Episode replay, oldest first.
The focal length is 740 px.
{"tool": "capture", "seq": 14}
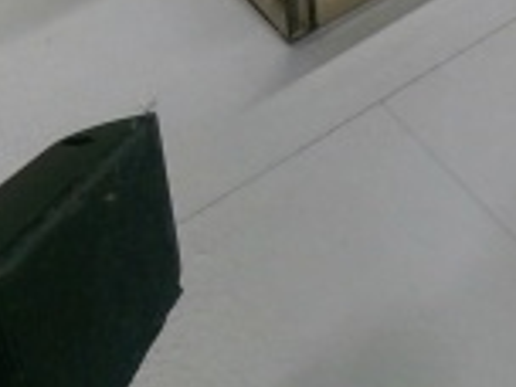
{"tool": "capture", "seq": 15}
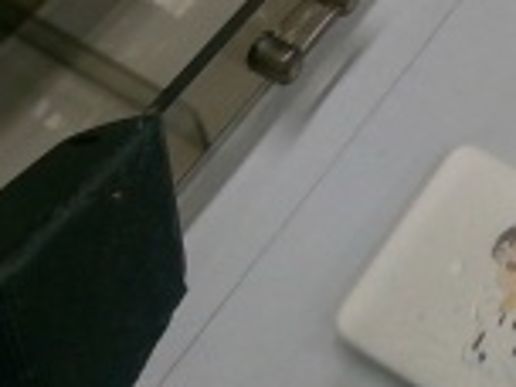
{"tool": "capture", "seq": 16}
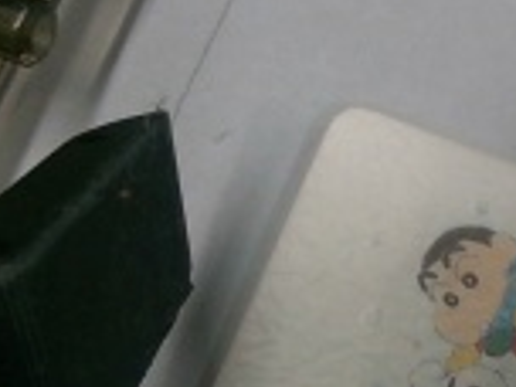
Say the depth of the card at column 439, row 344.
Roughly 0.105 m.
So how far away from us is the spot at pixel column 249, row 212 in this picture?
About 0.119 m.
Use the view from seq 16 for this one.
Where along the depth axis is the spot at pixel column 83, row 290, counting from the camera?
Somewhere near 0.080 m.
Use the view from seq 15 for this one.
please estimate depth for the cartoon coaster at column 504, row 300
Roughly 0.156 m from the viewpoint.
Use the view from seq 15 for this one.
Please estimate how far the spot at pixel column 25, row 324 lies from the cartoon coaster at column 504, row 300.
It's about 0.112 m.
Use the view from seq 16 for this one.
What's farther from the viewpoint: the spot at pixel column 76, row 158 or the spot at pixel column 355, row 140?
The spot at pixel column 355, row 140 sits farther back.
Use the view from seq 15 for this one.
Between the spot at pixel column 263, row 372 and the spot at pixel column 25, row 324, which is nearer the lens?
The spot at pixel column 25, row 324, it seems.
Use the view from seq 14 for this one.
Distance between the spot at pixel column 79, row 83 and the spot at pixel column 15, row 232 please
Somewhere around 0.118 m.
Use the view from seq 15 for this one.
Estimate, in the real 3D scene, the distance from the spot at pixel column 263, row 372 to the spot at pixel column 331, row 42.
~0.090 m
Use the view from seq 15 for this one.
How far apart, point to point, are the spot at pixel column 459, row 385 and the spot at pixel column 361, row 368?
Estimated: 0.022 m.
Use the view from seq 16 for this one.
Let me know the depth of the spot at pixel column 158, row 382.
Around 0.114 m.
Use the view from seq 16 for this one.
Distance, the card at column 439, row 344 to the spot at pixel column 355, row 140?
It's about 0.034 m.
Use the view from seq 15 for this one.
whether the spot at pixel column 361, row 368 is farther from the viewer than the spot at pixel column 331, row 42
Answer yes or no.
no
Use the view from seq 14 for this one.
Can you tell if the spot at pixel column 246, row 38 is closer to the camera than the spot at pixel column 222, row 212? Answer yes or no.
no
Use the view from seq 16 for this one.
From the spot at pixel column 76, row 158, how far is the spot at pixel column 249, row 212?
Just about 0.034 m.
